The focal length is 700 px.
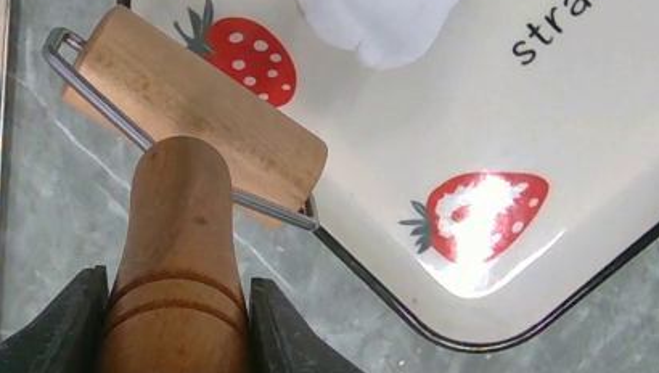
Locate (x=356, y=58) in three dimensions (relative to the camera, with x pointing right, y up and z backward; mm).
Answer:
(11, 60, -336)

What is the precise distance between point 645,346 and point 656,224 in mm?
66

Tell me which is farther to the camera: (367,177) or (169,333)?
(367,177)

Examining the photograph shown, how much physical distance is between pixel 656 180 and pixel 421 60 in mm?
125

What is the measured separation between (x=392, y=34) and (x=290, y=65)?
4.9cm

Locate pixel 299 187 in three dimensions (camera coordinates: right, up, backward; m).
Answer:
(-0.012, 0.000, -0.251)

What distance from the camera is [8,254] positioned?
0.35 m

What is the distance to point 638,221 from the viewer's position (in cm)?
35.8

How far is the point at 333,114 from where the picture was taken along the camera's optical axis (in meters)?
0.34

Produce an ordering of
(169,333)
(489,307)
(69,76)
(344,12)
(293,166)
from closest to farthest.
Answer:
(169,333) → (69,76) → (293,166) → (344,12) → (489,307)

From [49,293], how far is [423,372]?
0.678 feet

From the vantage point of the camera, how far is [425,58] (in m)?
0.34

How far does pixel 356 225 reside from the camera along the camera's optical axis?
355 millimetres

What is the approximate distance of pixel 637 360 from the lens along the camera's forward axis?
0.38m

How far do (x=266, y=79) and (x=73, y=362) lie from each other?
25.8 centimetres

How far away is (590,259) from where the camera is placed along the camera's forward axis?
14.12 inches

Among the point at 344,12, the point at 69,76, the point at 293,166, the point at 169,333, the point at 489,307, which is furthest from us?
the point at 489,307

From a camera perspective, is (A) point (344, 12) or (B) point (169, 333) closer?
(B) point (169, 333)

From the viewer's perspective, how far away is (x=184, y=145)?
18.5 centimetres

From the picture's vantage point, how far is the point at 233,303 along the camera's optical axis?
125 mm

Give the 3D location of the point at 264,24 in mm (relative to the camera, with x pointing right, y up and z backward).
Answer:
(-32, 76, -331)

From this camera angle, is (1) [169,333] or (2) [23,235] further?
(2) [23,235]

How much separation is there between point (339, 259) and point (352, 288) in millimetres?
17
